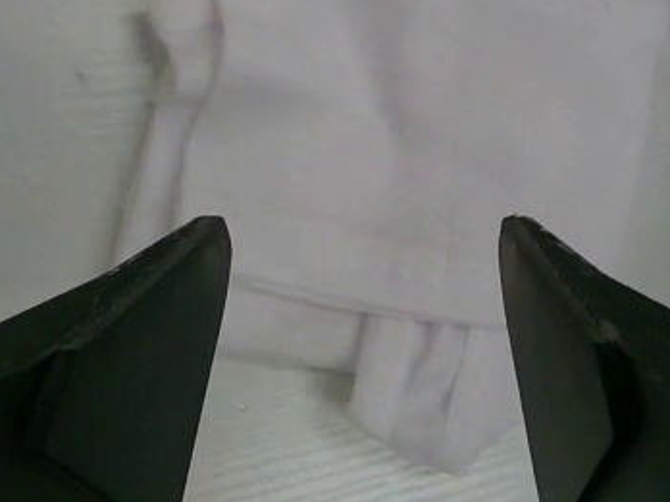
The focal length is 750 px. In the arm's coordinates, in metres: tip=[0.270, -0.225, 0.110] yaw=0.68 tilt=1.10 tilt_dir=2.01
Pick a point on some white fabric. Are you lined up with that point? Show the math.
White fabric: pixel (426, 81)
Going straight down, the gripper lands at: (241, 248)
Error right in the picture ~ 0.059 m
Error up in the picture ~ 0.057 m
Picture right, in the arm's axes = (cos(yaw), sin(yaw)) = (cos(0.68), sin(0.68)) = (0.778, 0.629)
Picture up, in the arm's axes = (-sin(yaw), cos(yaw)) = (-0.629, 0.778)
Move = error right * picture right + error up * picture up = 0.059 * (0.778, 0.629) + 0.057 * (-0.629, 0.778) = (0.010, 0.081) m
New position = tip + move = (0.270, -0.225) + (0.010, 0.081) = (0.280, -0.144) m
Length of the move = sqrt(0.010**2 + 0.081**2) = 0.082 m
Lined up (within 0.02 m)? 0.082 >= 0.02, so no
